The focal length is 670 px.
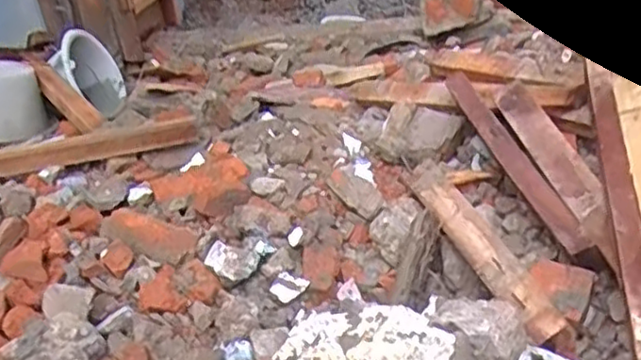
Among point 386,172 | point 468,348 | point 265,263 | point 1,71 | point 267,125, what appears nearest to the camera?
point 468,348

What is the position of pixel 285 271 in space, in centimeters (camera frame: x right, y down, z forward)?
(-5.3, 13.8, 101.2)

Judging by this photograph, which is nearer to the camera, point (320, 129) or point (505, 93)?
point (505, 93)

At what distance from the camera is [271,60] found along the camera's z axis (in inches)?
81.01

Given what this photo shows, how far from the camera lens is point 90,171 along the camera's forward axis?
1.291m

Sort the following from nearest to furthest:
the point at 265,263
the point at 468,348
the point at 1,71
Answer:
the point at 468,348, the point at 265,263, the point at 1,71

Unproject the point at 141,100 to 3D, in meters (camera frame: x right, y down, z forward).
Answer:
(-0.475, -0.212, 1.790)

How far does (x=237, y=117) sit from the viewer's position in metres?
1.512

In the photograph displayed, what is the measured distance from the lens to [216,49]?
221.0 cm

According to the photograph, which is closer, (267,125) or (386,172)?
(386,172)

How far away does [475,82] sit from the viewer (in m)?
1.184

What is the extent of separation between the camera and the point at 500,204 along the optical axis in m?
1.085

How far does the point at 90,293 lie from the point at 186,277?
0.144m

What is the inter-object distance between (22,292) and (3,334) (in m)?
0.066

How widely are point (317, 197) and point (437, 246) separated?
0.225 meters

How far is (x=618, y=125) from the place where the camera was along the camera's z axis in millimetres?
975

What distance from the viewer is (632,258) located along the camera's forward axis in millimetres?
772

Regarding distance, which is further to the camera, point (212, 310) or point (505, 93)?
point (505, 93)

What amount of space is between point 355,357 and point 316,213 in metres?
0.388

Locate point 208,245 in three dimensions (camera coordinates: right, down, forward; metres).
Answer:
(-0.177, 0.104, 1.066)

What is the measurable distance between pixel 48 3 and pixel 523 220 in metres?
1.677

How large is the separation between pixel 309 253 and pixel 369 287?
0.105m

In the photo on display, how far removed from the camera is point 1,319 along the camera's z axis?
995mm
